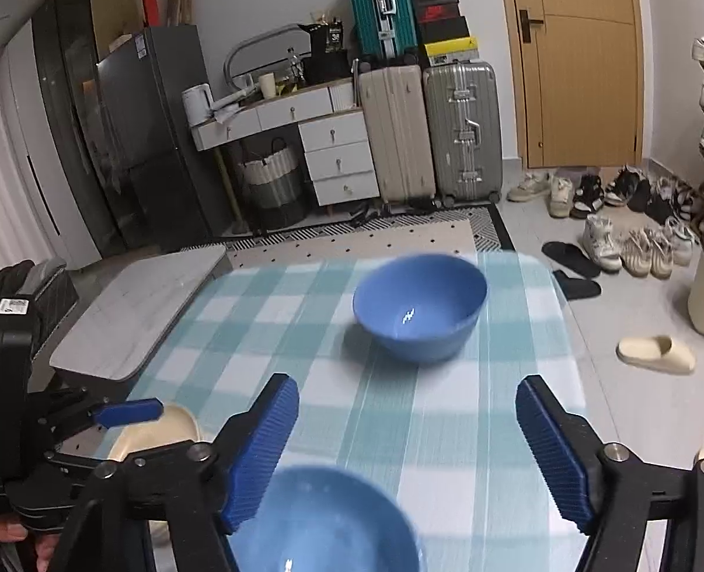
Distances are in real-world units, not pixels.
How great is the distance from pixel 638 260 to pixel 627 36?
62.05 inches

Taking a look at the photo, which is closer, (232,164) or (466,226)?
(466,226)

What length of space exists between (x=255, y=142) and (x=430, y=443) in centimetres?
223.7

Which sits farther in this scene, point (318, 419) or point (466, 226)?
point (466, 226)

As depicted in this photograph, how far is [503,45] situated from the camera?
5.160ft

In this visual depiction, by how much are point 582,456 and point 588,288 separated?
1.214m

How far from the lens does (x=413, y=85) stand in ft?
4.705

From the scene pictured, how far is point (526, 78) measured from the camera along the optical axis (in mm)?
1652

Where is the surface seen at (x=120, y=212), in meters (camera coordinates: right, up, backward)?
(-1.748, 0.533, -2.240)

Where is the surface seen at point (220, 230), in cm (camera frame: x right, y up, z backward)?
(-84.3, 34.6, -217.8)

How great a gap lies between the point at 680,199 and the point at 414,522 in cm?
188.2

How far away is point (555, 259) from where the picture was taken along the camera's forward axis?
1.199 m

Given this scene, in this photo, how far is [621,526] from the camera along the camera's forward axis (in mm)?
45

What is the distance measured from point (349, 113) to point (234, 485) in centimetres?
174.4

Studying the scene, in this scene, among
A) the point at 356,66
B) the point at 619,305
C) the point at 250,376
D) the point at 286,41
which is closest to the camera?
the point at 250,376

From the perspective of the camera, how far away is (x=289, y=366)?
49.6 cm

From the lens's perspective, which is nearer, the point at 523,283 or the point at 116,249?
the point at 523,283

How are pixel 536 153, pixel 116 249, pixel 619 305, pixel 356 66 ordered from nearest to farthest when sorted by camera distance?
pixel 619 305, pixel 356 66, pixel 536 153, pixel 116 249

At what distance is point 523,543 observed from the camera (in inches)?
9.06

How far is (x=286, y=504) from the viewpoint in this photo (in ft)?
0.841

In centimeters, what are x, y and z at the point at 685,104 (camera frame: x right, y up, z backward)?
(176.2, 103.7, -112.8)

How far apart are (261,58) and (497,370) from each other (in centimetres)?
215.8

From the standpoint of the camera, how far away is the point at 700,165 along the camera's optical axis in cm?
114.1
